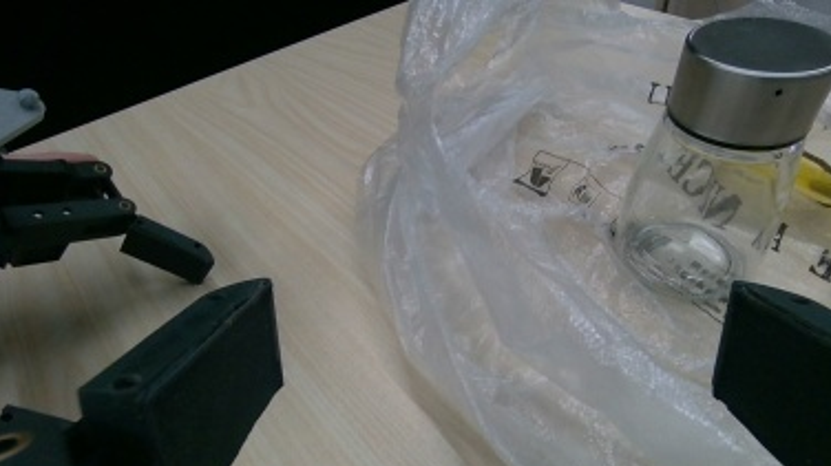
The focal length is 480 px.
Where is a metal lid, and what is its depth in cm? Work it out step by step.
Location: (763, 78)
Opposite edges: (682, 57), (820, 103)
Apparent size = √((820 - 682)² + (103 - 57)²) = 145 px
Physical size ≈ 4.7 cm
Depth = focal length × physical size / apparent size = 480 × 4.7 / 145 = 15.6 cm
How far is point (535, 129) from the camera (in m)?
0.31
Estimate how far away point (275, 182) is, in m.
0.31
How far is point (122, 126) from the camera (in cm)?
37.2
